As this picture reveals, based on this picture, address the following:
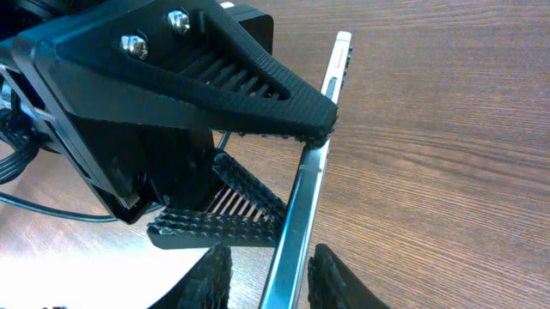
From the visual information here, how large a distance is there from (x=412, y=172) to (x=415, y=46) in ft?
0.494

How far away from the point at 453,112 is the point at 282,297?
0.898 feet

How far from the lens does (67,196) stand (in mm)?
522

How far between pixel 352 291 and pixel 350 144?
0.254 m

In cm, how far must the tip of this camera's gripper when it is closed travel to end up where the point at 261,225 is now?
4.9

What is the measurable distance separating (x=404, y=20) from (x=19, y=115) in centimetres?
37.4

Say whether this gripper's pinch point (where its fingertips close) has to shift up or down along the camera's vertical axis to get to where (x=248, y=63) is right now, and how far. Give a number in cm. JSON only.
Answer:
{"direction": "up", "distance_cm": 6.5}

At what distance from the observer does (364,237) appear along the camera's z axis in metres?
0.261

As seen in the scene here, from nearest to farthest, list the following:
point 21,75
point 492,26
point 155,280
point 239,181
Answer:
point 21,75 < point 239,181 < point 492,26 < point 155,280

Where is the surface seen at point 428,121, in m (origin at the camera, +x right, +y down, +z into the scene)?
(0.154, -0.032, 0.275)

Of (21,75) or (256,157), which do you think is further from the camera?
(256,157)

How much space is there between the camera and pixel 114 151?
4.25 inches

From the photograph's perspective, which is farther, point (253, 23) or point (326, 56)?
point (326, 56)

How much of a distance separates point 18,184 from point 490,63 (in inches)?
35.17

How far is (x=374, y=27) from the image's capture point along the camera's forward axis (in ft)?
1.150

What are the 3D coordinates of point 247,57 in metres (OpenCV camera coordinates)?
(-0.009, -0.033, 0.093)

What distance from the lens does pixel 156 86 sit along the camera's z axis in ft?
0.245

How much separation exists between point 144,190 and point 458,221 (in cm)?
24.2

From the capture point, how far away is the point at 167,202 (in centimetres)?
15.1

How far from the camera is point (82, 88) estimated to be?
75mm

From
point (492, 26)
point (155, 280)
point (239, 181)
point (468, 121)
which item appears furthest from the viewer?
point (155, 280)

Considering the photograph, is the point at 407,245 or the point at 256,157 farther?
the point at 256,157

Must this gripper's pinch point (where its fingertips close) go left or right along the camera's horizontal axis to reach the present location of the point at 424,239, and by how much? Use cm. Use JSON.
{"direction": "right", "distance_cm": 13.1}

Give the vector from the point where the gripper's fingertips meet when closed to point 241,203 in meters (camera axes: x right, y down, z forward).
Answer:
(-0.018, -0.007, 0.063)

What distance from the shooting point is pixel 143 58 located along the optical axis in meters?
0.080

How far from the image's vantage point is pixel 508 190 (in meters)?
0.225

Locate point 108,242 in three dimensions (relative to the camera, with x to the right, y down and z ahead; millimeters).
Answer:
(-248, 134, 419)
